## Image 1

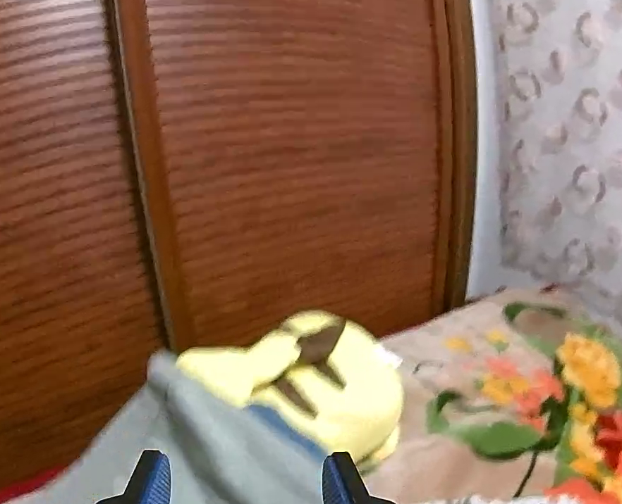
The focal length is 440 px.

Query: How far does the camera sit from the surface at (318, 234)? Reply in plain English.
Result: I'd say 100.1 cm.
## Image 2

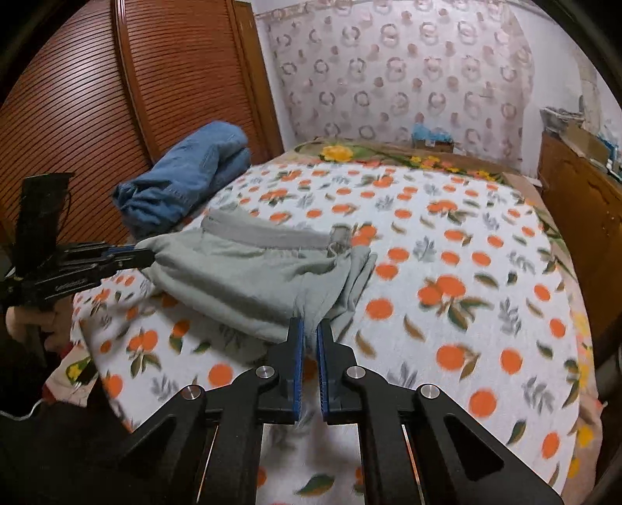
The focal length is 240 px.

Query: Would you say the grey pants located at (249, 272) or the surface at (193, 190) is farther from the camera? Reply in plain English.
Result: I'd go with the surface at (193, 190).
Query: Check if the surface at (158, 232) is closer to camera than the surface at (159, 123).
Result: yes
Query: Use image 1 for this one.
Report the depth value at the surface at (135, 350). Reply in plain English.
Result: It's roughly 82.7 cm from the lens.
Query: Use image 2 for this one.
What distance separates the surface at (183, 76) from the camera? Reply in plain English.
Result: The camera is 72.3 cm from the surface at (183, 76).
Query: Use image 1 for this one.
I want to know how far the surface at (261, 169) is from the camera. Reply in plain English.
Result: Around 87.4 cm.
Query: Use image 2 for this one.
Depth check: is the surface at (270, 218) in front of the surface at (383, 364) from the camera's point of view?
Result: no
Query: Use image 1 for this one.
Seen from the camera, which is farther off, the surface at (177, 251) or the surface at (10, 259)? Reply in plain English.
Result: The more distant is the surface at (177, 251).
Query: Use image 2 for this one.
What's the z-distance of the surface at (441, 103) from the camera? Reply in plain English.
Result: The surface at (441, 103) sits about 137.6 cm away.
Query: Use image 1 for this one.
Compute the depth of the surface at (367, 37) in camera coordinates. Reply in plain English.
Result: Depth: 95.5 cm.
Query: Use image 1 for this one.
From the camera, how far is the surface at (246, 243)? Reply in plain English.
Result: The depth is 89.4 cm.
